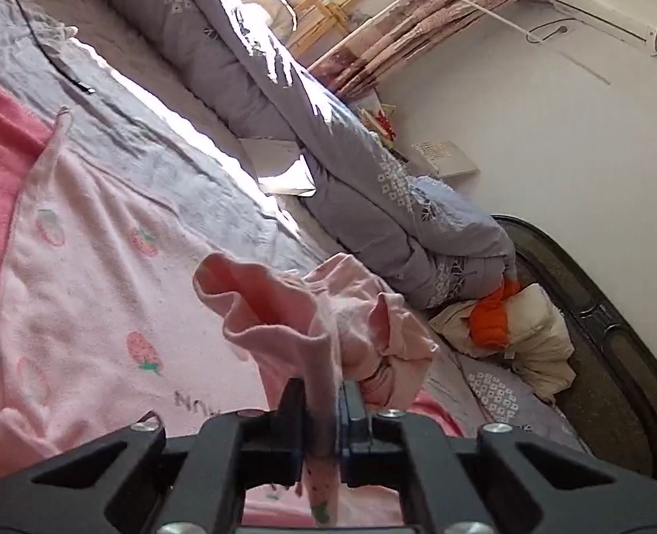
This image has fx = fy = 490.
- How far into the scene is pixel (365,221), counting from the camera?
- 118.6 cm
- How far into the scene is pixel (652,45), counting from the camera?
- 177.6 cm
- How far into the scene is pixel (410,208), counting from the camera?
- 127.5 cm
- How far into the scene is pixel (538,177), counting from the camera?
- 194.9 cm
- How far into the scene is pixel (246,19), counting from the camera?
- 92.3 cm
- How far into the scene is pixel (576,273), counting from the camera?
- 160.7 cm
